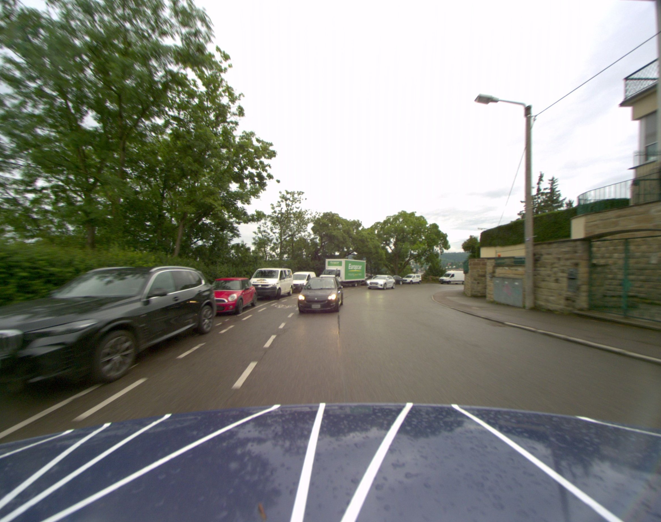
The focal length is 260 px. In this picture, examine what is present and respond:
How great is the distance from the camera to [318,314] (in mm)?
9889

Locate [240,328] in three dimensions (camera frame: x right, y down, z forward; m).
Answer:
(-2.80, 2.10, 7.83)

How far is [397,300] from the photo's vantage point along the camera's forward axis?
17.4m

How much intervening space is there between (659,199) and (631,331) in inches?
276

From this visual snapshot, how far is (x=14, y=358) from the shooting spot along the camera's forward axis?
9.21 feet

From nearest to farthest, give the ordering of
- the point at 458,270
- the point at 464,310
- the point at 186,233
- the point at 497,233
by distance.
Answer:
1. the point at 464,310
2. the point at 186,233
3. the point at 497,233
4. the point at 458,270

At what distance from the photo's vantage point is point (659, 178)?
404 inches

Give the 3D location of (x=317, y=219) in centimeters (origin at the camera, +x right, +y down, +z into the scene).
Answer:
(-189, -568, 3602)

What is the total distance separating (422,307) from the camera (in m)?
13.3

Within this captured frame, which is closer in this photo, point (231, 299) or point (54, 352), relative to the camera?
point (54, 352)

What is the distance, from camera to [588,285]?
8.34 m

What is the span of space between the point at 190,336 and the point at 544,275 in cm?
1226

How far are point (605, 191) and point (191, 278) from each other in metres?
15.7

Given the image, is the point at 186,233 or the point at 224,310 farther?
the point at 186,233

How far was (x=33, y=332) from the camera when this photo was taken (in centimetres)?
304

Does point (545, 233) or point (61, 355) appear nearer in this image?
point (61, 355)

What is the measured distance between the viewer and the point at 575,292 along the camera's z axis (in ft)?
28.3

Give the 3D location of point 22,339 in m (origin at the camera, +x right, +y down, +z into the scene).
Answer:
(-3.63, 0.92, 2.88)

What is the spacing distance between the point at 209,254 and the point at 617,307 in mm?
18592

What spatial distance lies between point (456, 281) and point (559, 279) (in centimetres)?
4439

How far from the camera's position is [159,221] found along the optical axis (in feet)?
47.7

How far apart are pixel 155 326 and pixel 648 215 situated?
1535 cm

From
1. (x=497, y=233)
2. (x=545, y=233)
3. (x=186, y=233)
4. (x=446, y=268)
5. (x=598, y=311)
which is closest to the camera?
(x=598, y=311)
